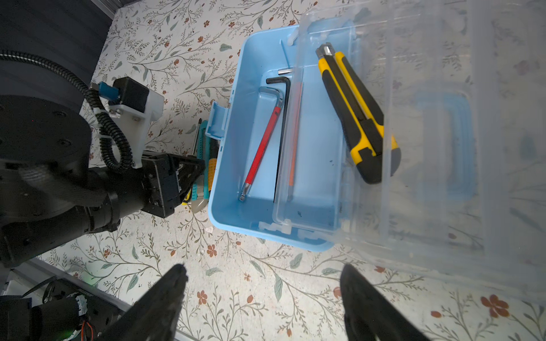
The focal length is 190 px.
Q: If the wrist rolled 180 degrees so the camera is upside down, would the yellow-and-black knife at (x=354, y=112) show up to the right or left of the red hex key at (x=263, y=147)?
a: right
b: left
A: b
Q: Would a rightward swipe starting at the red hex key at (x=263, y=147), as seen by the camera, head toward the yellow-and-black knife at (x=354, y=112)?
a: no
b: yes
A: b
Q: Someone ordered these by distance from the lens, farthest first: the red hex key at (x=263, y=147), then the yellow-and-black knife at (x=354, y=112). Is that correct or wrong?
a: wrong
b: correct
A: b
